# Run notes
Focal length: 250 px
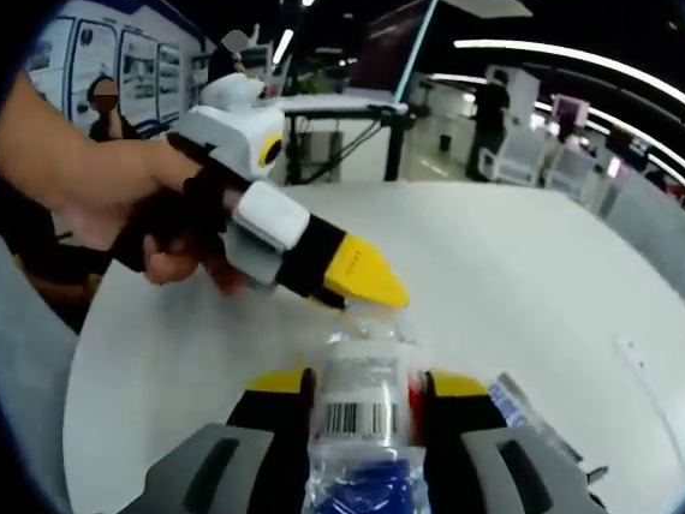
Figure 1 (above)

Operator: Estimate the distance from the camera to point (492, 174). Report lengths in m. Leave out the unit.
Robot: 1.94
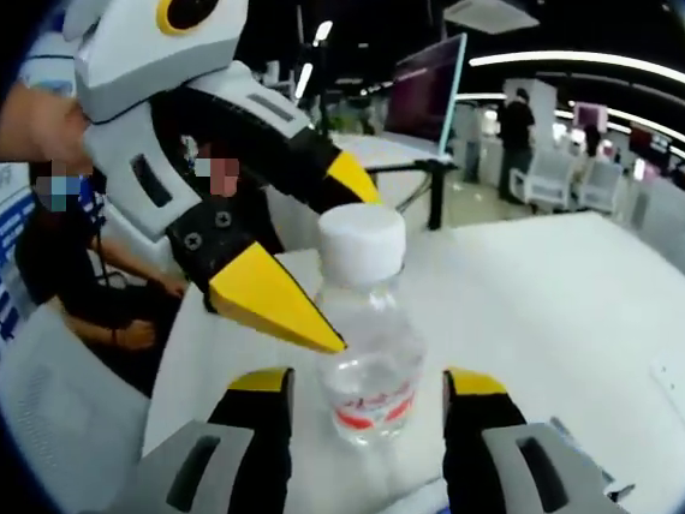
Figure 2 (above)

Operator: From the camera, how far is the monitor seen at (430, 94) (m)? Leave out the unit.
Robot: 0.39
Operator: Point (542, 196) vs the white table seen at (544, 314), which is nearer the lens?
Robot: white table seen at (544, 314)
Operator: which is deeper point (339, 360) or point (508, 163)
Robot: point (508, 163)
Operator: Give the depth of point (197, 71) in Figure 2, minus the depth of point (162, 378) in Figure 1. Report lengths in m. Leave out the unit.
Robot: -0.06
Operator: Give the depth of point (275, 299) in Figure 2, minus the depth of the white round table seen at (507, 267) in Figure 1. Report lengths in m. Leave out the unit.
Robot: -0.20
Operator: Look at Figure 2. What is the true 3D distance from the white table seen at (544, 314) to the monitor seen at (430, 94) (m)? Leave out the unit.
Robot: 0.43
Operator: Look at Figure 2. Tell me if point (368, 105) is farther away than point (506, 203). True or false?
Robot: true
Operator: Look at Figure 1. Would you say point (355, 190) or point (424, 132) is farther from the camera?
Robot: point (424, 132)
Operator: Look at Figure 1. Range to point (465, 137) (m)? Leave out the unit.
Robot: 3.48
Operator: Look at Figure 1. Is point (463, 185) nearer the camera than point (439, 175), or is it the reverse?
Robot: point (463, 185)
